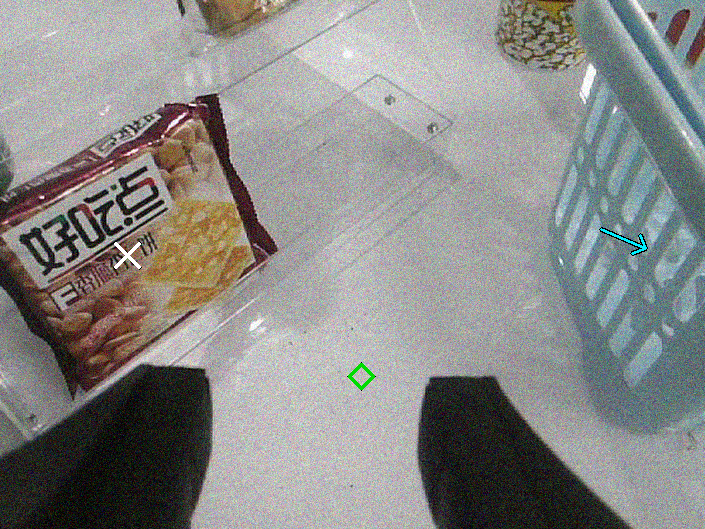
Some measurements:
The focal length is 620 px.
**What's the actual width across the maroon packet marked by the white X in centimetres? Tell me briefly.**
Best guess: 13.6cm.

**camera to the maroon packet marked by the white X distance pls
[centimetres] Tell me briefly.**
The camera is 32.7cm from the maroon packet marked by the white X.

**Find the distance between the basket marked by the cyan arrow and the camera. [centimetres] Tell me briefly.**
It's 30.5cm away.

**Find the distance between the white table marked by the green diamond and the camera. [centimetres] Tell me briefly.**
I'd say 38.0cm.

